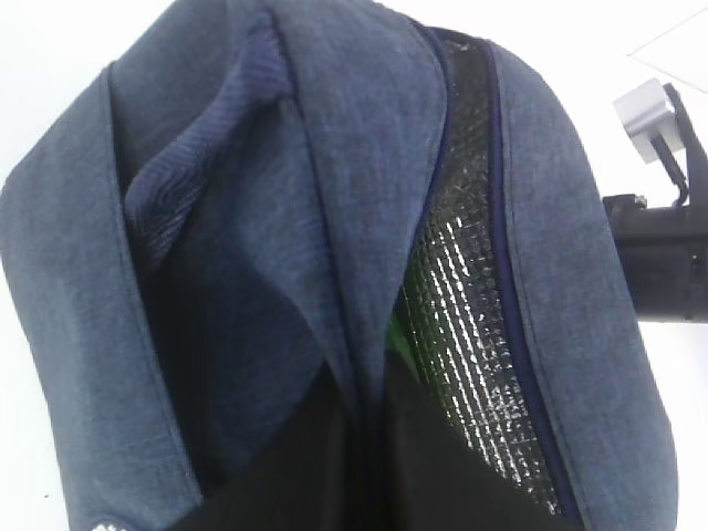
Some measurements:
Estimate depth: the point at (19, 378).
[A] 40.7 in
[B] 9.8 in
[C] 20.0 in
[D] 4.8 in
B
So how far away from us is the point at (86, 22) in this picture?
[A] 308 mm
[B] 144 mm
A
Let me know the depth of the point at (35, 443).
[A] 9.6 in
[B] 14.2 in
A
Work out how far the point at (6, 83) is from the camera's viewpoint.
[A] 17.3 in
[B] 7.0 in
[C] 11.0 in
C
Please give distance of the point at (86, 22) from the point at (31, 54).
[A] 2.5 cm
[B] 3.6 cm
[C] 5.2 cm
B
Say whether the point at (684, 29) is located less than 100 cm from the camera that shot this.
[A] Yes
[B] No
A
